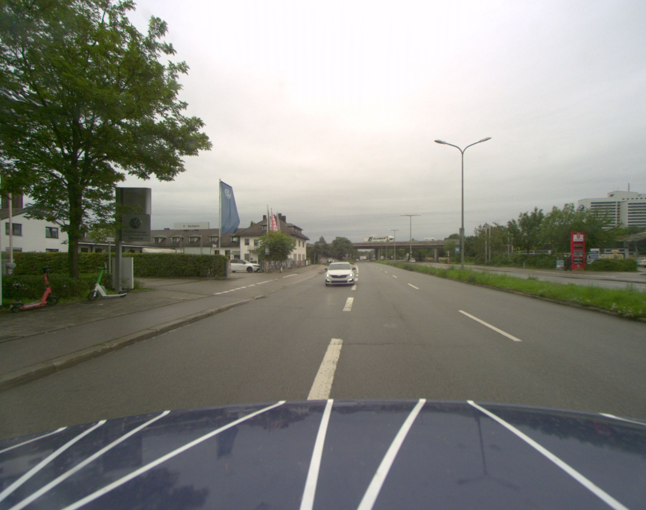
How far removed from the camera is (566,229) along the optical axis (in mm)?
33731

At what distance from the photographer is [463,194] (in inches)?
797

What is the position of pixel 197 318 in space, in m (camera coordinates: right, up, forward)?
(-3.69, -1.89, 8.08)

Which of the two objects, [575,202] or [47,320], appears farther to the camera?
[575,202]

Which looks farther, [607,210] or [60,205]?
[607,210]

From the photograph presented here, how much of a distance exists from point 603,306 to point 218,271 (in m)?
19.3

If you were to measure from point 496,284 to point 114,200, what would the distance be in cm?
1767

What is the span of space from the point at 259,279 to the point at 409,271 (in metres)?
17.1

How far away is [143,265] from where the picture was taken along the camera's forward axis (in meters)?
20.2

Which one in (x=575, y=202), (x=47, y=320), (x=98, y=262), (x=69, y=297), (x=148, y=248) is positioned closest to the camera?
(x=47, y=320)

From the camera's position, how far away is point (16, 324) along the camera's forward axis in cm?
687

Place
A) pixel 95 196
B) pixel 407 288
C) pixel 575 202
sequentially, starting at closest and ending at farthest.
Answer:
pixel 95 196 < pixel 407 288 < pixel 575 202

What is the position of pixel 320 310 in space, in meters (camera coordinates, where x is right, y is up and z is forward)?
(-0.06, -1.88, 9.11)

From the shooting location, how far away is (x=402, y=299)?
1060 cm

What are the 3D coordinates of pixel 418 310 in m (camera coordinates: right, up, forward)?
(3.01, -1.75, 8.41)

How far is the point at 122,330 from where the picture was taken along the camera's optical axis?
6.72 metres

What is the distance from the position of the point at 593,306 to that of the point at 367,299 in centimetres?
668

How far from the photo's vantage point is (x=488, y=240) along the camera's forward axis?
49200 mm

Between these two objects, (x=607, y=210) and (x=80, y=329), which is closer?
(x=80, y=329)

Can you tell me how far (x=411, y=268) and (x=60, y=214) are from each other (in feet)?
101

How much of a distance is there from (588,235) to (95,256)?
48350 mm

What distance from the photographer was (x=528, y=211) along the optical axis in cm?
4119

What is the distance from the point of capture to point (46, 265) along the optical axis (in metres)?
21.3
